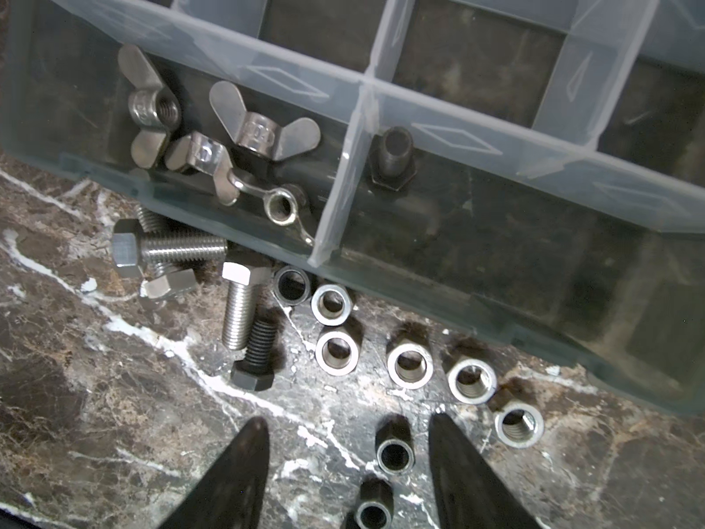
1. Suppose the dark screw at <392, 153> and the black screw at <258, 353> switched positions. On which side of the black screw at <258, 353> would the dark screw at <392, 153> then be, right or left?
left
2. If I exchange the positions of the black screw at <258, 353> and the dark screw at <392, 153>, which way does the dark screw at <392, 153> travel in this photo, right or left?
left
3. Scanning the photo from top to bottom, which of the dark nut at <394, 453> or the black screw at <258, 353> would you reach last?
the dark nut
